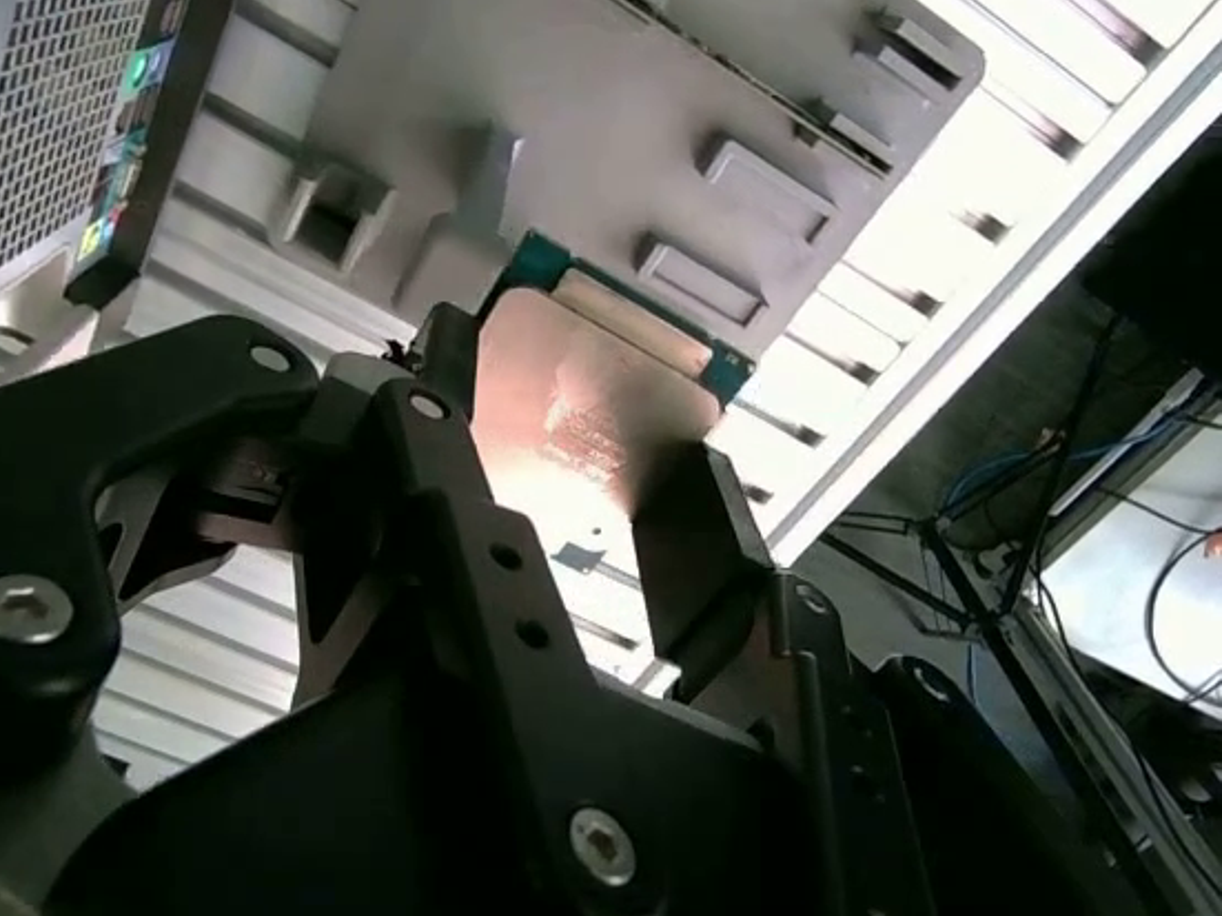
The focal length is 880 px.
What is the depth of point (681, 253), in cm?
36.3
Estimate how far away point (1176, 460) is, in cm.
122.5
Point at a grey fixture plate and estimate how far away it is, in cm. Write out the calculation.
Position in the image: (471, 36)
Endpoints: (325, 86), (910, 167)
Apparent size = √((910 - 325)² + (167 - 86)²) = 591 px
True size ≈ 22.8 cm
Distance from the camera = focal length × true size / apparent size = 880 × 22.8 / 591 = 33.9 cm
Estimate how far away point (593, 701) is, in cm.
7.5
